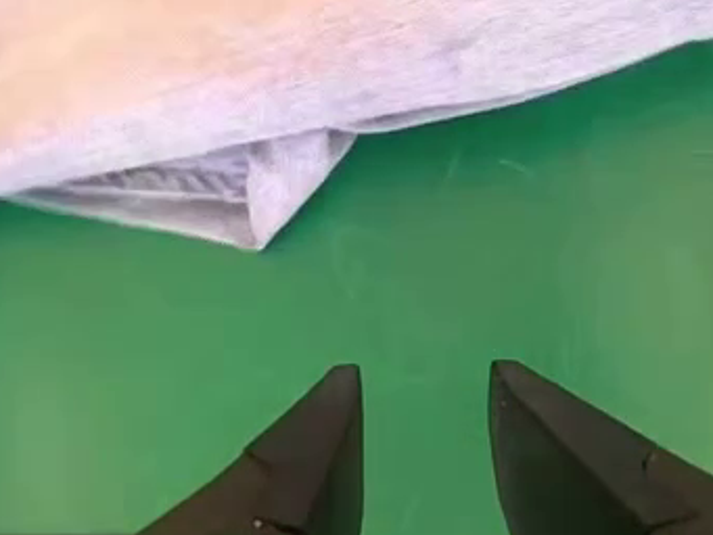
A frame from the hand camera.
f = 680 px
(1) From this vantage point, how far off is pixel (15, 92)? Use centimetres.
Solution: 30 centimetres
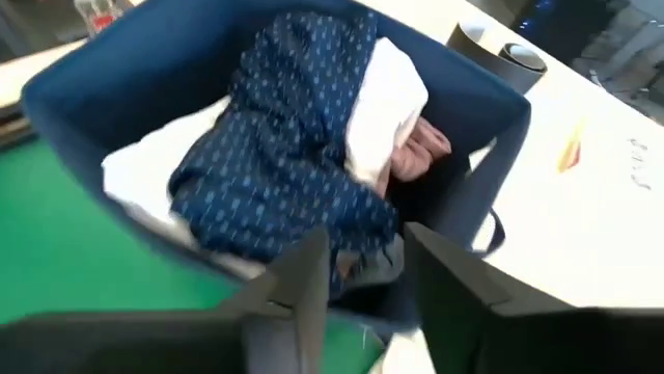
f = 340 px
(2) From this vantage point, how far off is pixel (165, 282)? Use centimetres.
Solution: 47 centimetres
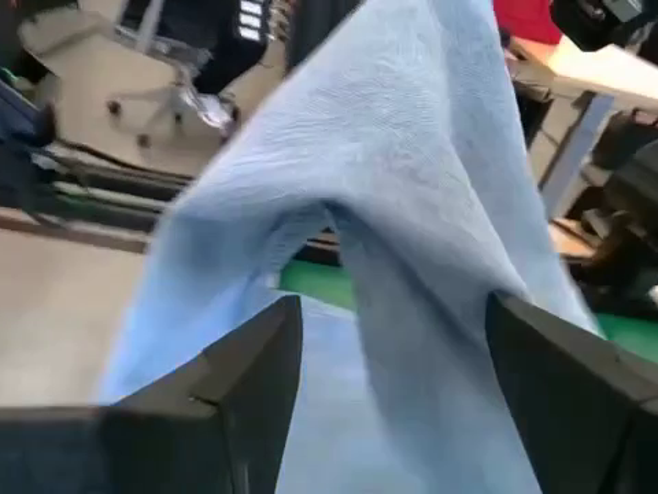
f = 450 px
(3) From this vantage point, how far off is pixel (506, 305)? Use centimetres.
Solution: 9 centimetres
